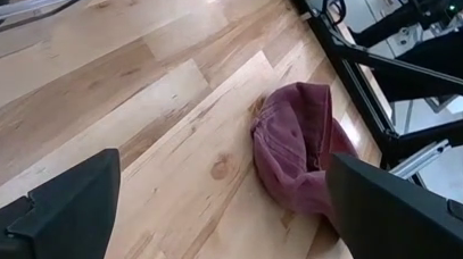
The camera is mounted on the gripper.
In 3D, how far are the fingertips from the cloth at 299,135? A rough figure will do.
Distance is 38 cm.
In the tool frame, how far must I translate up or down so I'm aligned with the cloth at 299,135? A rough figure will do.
The gripper should go 14 cm down.
